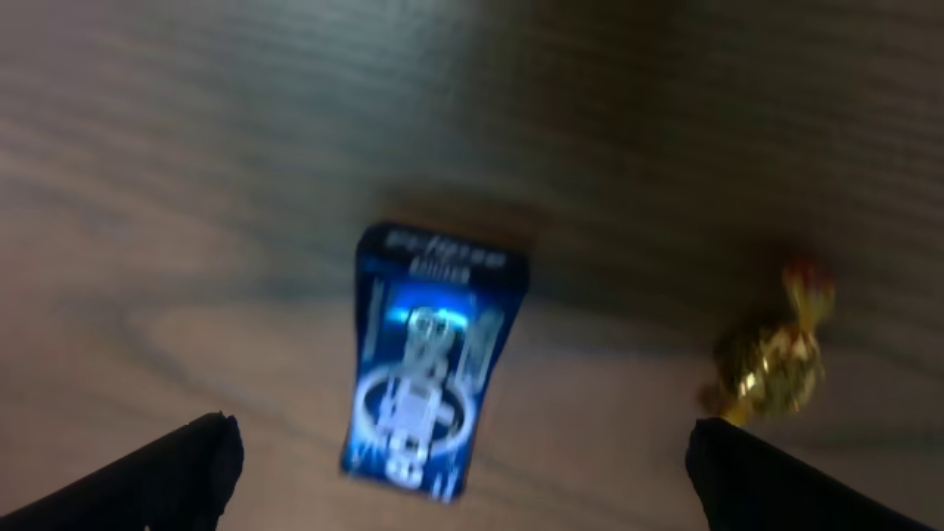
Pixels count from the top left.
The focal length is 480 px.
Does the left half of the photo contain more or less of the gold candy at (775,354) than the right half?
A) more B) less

B)

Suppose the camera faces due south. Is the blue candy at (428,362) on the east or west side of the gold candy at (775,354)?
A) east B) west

A)

